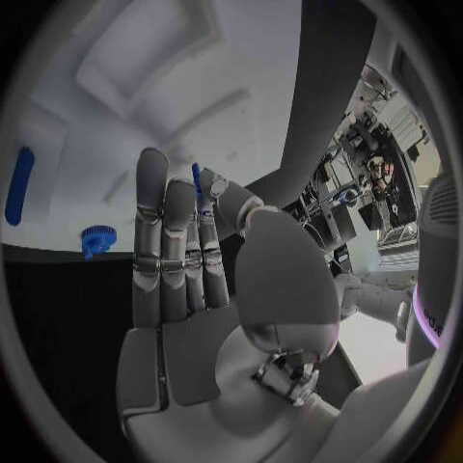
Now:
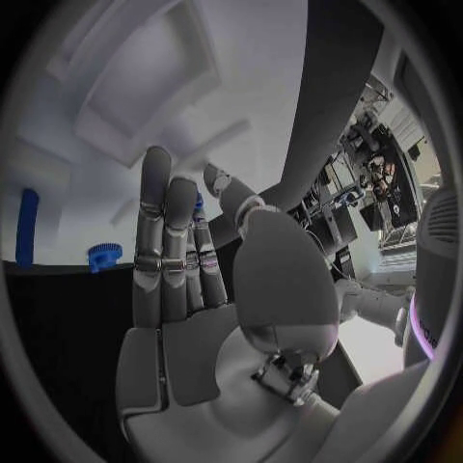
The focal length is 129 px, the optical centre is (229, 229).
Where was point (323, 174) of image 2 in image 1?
[322, 171]
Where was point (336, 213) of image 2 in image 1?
[335, 211]
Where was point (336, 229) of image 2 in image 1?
[335, 226]
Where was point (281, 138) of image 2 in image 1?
[280, 116]
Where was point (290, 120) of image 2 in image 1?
[290, 97]
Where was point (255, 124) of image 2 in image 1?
[254, 97]
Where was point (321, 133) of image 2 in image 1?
[321, 117]
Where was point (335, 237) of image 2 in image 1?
[334, 235]
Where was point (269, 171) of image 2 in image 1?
[268, 155]
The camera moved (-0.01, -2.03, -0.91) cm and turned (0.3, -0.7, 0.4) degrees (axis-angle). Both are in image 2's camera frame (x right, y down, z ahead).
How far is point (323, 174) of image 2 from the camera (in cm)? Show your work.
In image 1: (322, 171)
Lens distortion: too large to triangulate
Estimated depth ≈ 99.8 cm
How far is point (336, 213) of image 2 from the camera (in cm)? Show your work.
In image 1: (335, 211)
Lens distortion: too large to triangulate
Estimated depth ≈ 96.9 cm
